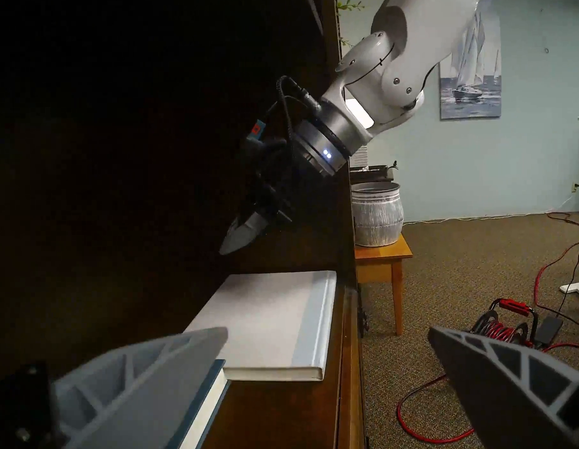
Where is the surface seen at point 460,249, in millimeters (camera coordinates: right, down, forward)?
(1390, 192, 2366)

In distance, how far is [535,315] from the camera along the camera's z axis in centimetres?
104.3

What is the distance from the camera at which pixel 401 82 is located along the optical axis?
33.6 centimetres

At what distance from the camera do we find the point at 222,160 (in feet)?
1.750

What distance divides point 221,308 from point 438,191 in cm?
306.5

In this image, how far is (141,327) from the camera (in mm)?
434

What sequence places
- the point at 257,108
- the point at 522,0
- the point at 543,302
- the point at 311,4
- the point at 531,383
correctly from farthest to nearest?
the point at 522,0, the point at 543,302, the point at 257,108, the point at 311,4, the point at 531,383

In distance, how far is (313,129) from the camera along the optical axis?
0.366 m

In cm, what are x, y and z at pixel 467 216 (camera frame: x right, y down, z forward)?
(186.1, -10.3, 304.0)

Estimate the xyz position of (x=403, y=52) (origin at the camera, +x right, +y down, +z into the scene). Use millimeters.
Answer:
(121, -190, 321)

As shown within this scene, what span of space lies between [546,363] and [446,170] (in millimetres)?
3308

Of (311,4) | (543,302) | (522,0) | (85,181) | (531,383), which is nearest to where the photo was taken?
(531,383)

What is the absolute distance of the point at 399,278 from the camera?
1396mm

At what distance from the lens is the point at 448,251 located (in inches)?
92.86

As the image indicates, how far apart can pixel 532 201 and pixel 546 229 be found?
19.99 inches

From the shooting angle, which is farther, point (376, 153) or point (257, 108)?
point (376, 153)

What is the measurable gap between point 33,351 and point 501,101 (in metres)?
3.528

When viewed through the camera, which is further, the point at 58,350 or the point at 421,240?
the point at 421,240

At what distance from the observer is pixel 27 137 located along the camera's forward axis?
288 mm

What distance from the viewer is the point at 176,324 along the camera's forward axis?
47.6cm

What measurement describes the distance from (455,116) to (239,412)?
3219 mm

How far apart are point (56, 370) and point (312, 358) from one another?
27.4 cm

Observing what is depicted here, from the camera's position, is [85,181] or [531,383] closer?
[531,383]
